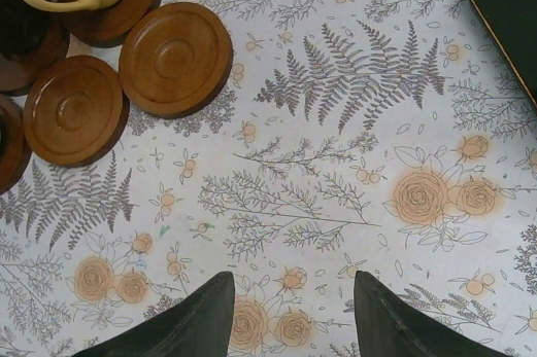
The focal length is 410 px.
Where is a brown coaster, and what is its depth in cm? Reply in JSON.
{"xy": [176, 55], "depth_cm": 36.7}
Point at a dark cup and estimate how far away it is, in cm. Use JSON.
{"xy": [4, 25], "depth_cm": 36.1}
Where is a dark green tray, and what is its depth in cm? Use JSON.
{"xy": [527, 13], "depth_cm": 31.1}
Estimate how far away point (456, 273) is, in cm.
29.8
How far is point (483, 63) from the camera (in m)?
0.315
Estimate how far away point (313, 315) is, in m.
0.315
